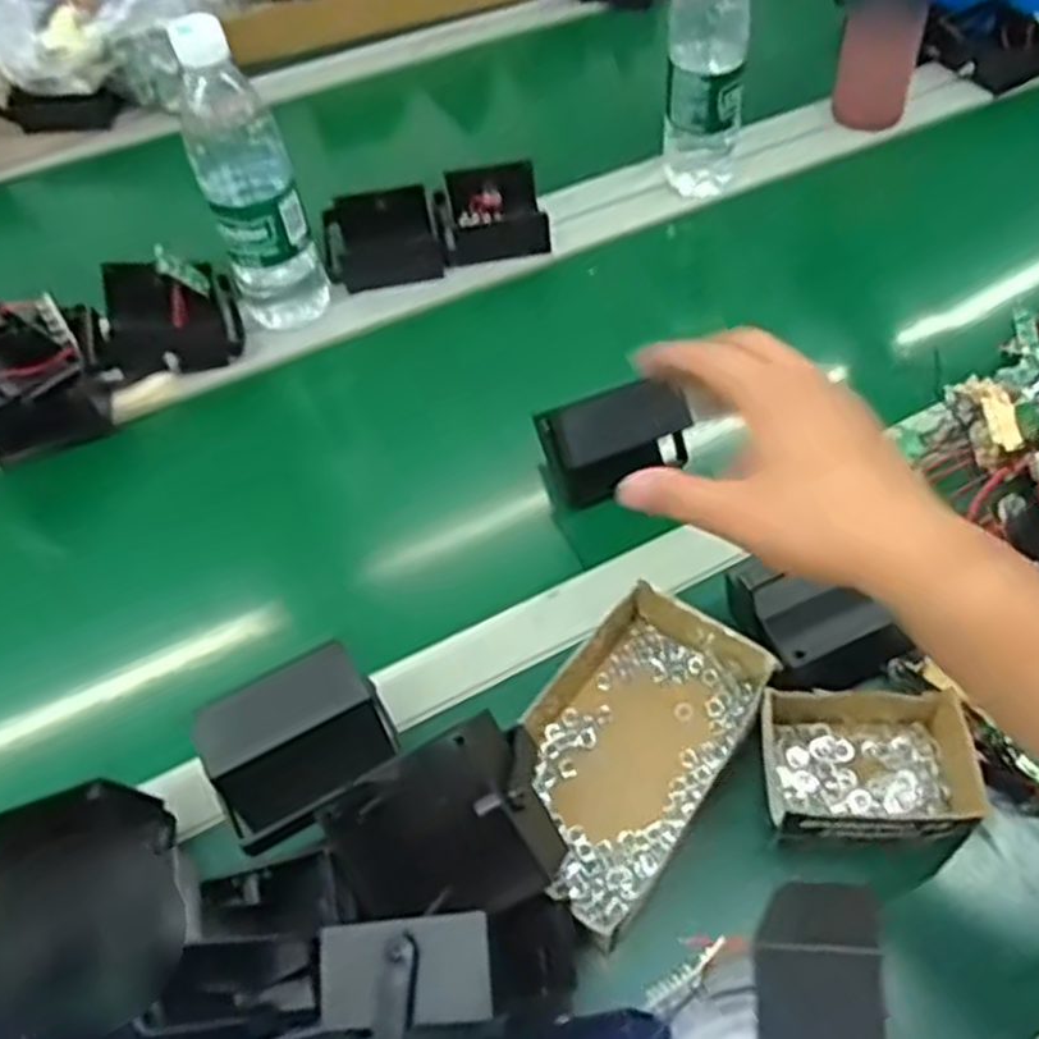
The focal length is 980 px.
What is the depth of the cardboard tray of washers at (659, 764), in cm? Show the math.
Edge pixels: (720, 624), (551, 897)
True size ≈ 17.7 cm
Size in the image = √((720 - 551)² + (897 - 624)²) = 321 px
Depth = focal length · true size / size in the image = 980 · 17.7 / 321 = 54.0 cm
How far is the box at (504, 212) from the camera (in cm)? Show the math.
Edge pixels: (448, 229), (547, 215)
True size ≈ 8.9 cm
Size in the image = √((547 - 448)² + (229 - 215)²) = 100 px
Depth = focal length · true size / size in the image = 980 · 8.9 / 100 = 87.2 cm
